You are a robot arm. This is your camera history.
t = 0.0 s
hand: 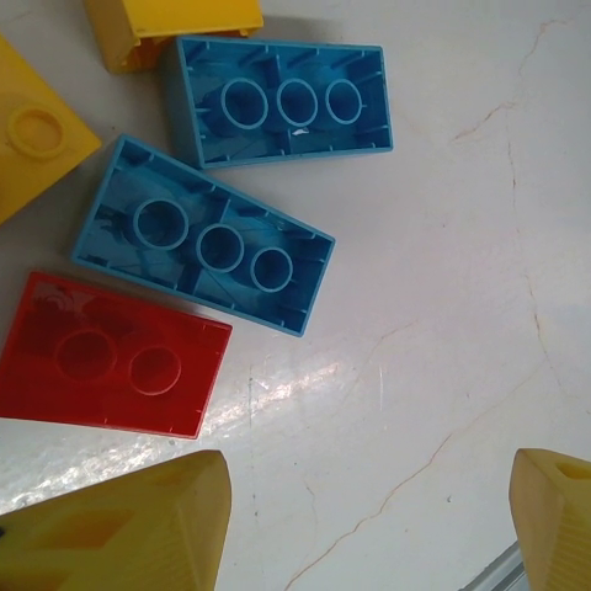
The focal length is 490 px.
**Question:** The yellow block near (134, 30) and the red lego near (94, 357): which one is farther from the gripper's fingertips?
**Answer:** The yellow block.

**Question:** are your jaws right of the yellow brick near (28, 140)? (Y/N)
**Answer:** Y.

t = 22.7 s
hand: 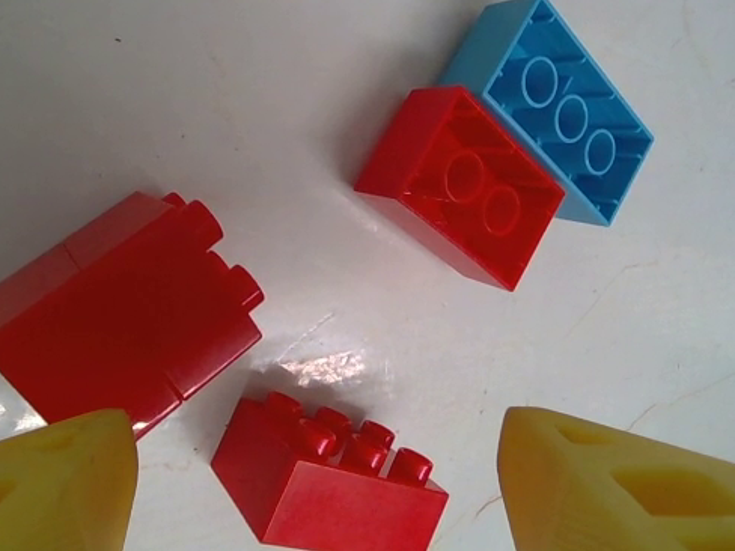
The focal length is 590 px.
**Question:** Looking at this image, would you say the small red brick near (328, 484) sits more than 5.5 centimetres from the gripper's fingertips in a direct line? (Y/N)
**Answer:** N.

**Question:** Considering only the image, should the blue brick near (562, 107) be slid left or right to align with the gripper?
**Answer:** Left.

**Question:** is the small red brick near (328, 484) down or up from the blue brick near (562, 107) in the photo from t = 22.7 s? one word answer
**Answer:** Down.

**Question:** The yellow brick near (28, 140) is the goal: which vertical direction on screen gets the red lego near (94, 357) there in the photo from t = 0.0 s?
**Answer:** Up.

